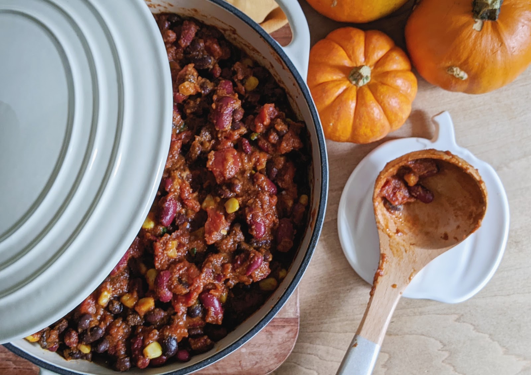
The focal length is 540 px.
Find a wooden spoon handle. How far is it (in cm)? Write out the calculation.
Pixel: (371, 329)
Edges: (351, 374), (393, 272)
Apparent size = sqrt((393 - 351)**2 + (374 - 272)**2) = 110 px
Actual size ~ 7.5 cm
Depth = focal length * actual size / apparent size = 540 * 7.5 / 110 = 36.8 cm
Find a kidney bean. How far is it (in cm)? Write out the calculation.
Pixel: (284, 235)
Edges: (283, 252), (285, 218)
Apparent size = sqrt((285 - 283)**2 + (252 - 218)**2) = 34 px
Actual size ~ 2.2 cm
Depth = focal length * actual size / apparent size = 540 * 2.2 / 34 = 34.9 cm
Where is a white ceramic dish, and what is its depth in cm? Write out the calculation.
Pixel: (448, 265)
Edges: (348, 179), (496, 266)
Apparent size = sqrt((496 - 348)**2 + (266 - 179)**2) = 172 px
Actual size ~ 13.1 cm
Depth = focal length * actual size / apparent size = 540 * 13.1 / 172 = 41.1 cm
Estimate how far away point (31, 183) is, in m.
0.280
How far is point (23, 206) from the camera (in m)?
0.282
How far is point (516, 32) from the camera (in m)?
0.374
